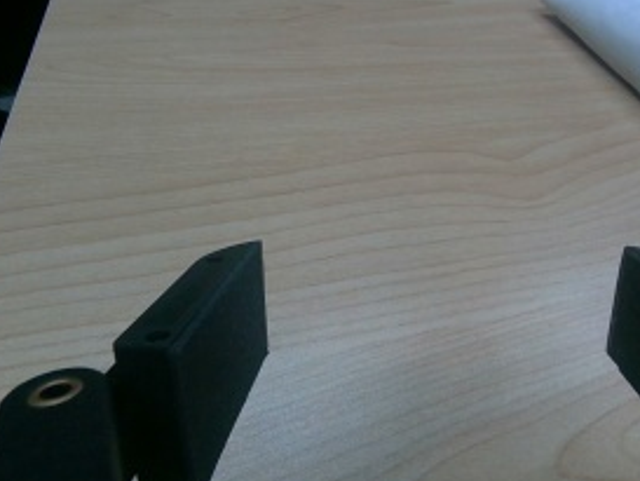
Q: Using depth, how far is the spot at (280, 214) from the spot at (404, 275)?
A: 5.1 centimetres
Q: How far is the spot at (17, 263) from me, looking through this camera?
A: 17.5 centimetres
Q: How much distance separates the camera from the spot at (404, 275)?
A: 16.6 centimetres
Q: Estimate the distance between the camera and the spot at (97, 17).
A: 29.7 centimetres
Q: Looking at this photo, what's the depth of the spot at (43, 322)?
A: 15.8 centimetres
Q: For my depth test, please say which of the spot at (158, 439) and the spot at (596, 221) is the farther object.
A: the spot at (596, 221)
Q: The spot at (280, 214) is how far from the camera?
A: 18.7 centimetres
